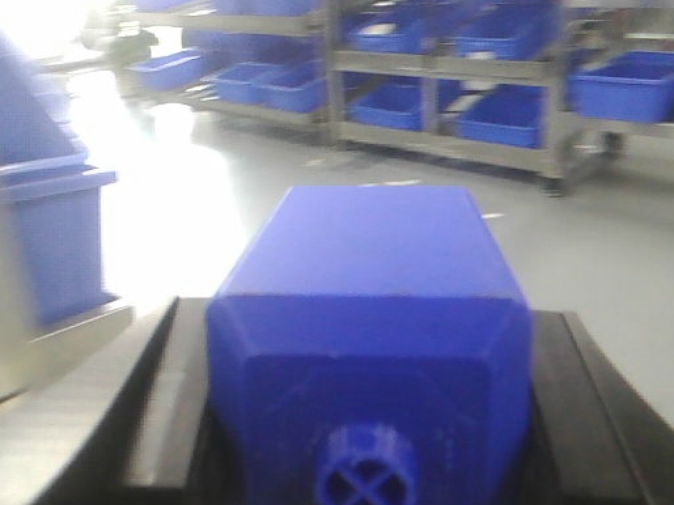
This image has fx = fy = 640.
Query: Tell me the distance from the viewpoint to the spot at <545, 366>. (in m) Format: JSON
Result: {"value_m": 0.096}
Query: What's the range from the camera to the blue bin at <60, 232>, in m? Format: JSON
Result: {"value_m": 0.677}
